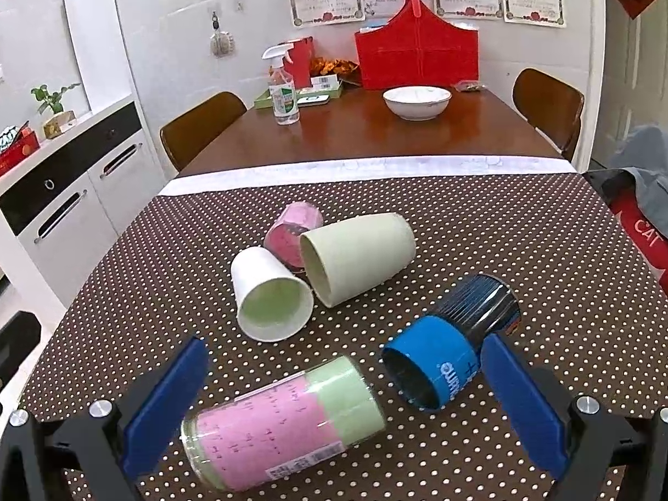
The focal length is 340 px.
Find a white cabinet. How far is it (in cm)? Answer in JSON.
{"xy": [69, 198], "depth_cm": 96.8}
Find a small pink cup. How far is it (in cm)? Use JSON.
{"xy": [294, 231], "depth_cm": 36.5}
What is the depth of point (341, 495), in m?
0.20
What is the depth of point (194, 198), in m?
0.59
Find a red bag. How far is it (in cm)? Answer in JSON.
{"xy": [417, 50], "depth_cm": 97.2}
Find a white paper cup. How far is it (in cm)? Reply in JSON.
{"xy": [270, 297], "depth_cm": 32.8}
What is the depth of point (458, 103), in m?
0.87
